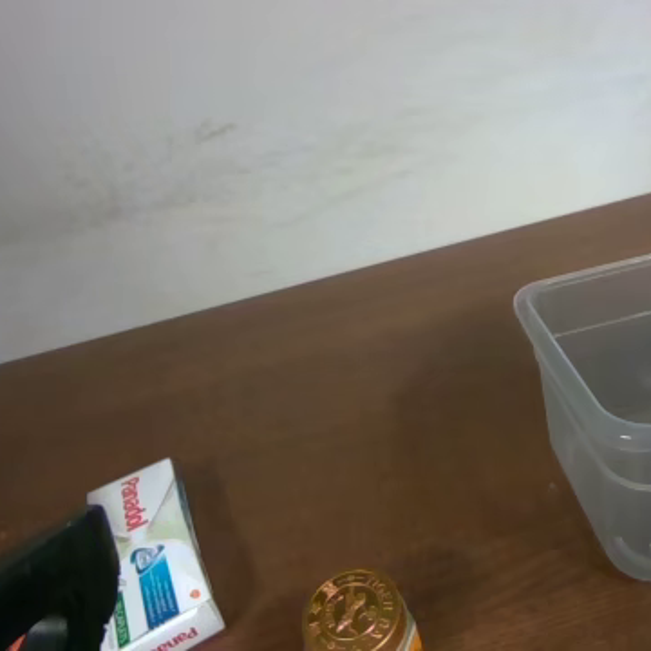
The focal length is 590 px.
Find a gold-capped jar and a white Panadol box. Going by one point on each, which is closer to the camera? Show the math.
Gold-capped jar: pixel (357, 617), depth ~ 21.9 cm
White Panadol box: pixel (169, 617), depth ~ 26.5 cm
Compare the depths: 21.9 < 26.5
Closer to the camera: gold-capped jar
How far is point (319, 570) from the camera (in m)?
0.30
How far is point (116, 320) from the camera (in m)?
0.62
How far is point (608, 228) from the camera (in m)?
0.60
